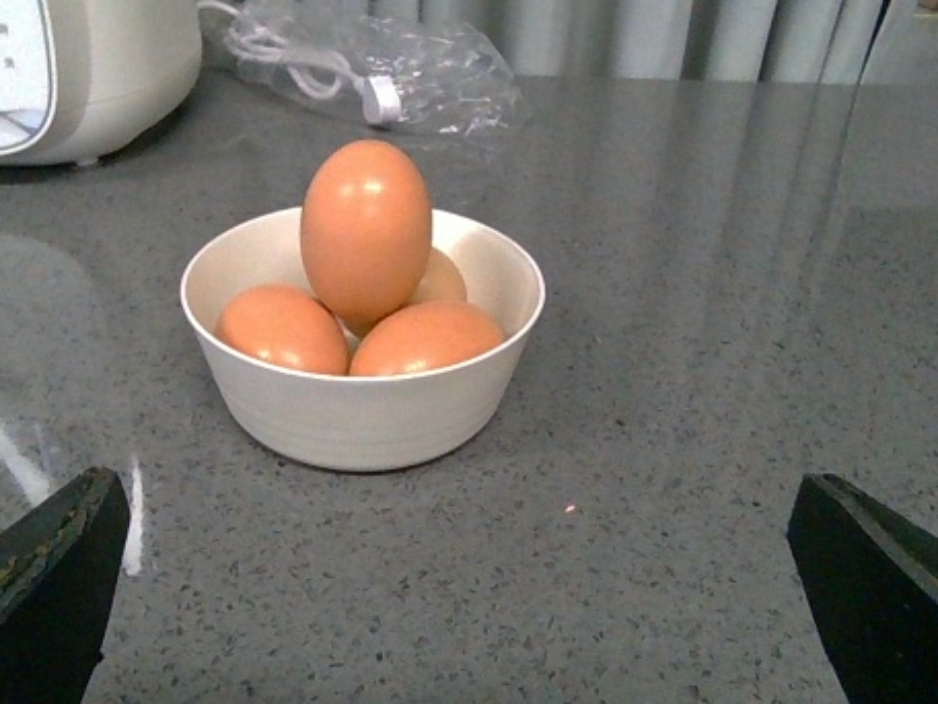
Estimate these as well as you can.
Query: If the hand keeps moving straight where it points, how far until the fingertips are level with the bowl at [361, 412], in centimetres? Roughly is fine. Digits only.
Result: 11
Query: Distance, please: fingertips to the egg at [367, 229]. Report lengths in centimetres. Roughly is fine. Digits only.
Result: 16
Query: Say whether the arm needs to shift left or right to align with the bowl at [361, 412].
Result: left
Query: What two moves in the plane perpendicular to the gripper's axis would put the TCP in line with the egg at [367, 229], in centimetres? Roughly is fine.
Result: left by 1; down by 4
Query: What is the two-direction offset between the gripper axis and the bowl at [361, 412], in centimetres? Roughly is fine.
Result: left by 1; down by 7
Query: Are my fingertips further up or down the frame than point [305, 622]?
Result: up
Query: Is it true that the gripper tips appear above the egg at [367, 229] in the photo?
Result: no
